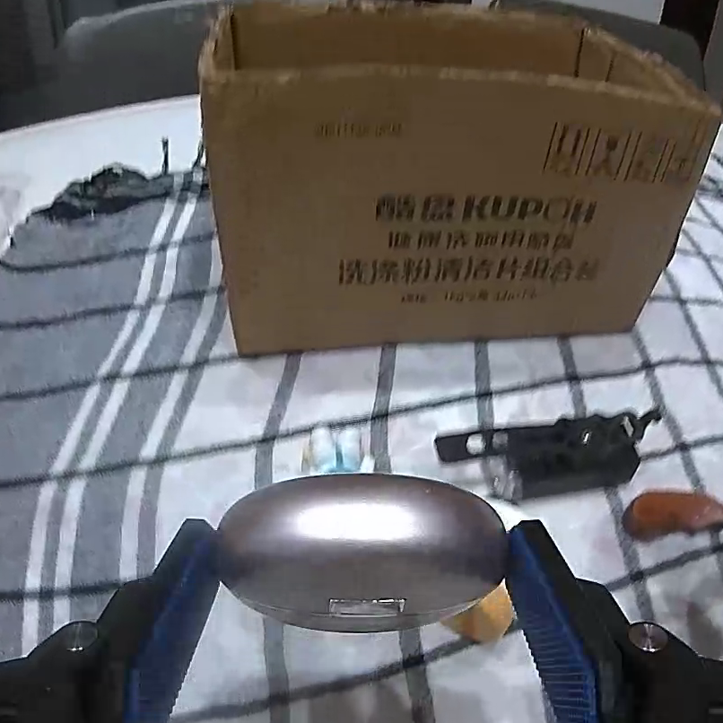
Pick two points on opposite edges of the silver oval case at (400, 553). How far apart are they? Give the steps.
True span ~ 5.8 cm
Opposite edges: (218, 553), (508, 553)
Span in pixels = 508 - 218 = 290 px
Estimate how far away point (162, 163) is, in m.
0.430
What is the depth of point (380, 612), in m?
0.100
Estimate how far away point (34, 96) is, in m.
1.239
